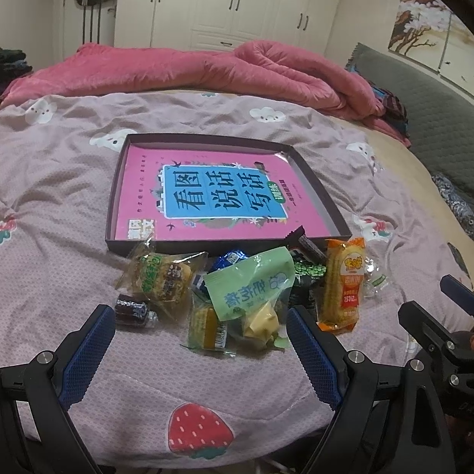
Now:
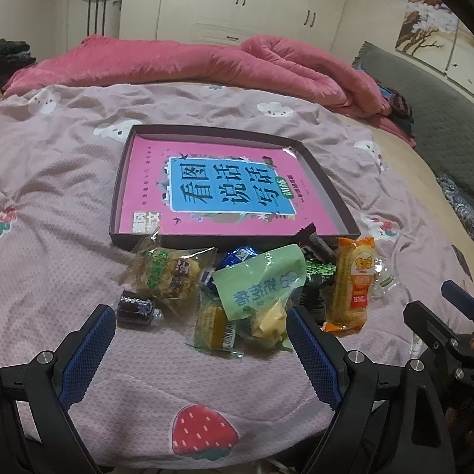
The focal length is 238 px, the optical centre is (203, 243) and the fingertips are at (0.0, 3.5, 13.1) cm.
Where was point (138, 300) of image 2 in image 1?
[133, 303]
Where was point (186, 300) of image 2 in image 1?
[180, 302]
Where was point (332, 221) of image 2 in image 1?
[324, 224]
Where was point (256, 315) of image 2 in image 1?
[246, 315]
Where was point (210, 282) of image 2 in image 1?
[203, 285]
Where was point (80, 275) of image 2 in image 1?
[79, 280]
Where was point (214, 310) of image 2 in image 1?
[206, 311]
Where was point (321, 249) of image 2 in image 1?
[310, 251]
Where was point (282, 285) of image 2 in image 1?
[271, 287]
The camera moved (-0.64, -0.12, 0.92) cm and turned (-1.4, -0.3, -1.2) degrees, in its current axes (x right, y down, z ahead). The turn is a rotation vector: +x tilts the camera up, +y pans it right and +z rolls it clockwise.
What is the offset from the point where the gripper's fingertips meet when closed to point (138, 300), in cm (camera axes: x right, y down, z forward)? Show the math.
In image 1: (133, 303)
Lens distortion: small
Corrected for the turn = (133, 303) rotated by (1.4, 0.3, 1.2) degrees = (134, 295)
Disparity in y = 295 - 300 = -5 px, too small to triangulate
Depth by eye ≈ 18.5 cm
Right of the camera ≈ -5.3 cm
Down from the camera ≈ 4.7 cm
From the fingertips = (right, down, depth) - fingertips = (-5.3, 4.7, 18.5) - (0.0, 3.5, 13.1) = (-5.3, 1.2, 5.4) cm
Would the fingertips close on that exact spot? no
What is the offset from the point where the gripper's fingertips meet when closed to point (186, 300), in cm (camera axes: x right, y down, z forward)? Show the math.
In image 1: (180, 302)
Lens distortion: small
Corrected for the turn = (180, 302) rotated by (1.4, 0.3, 1.2) degrees = (180, 295)
Disparity in x = 180 - 186 = -6 px, too small to triangulate
Depth by eye ≈ 19.0 cm
Right of the camera ≈ -1.3 cm
Down from the camera ≈ 4.7 cm
From the fingertips = (right, down, depth) - fingertips = (-1.3, 4.7, 19.0) - (0.0, 3.5, 13.1) = (-1.3, 1.2, 5.9) cm
Would the fingertips close on that exact spot? no
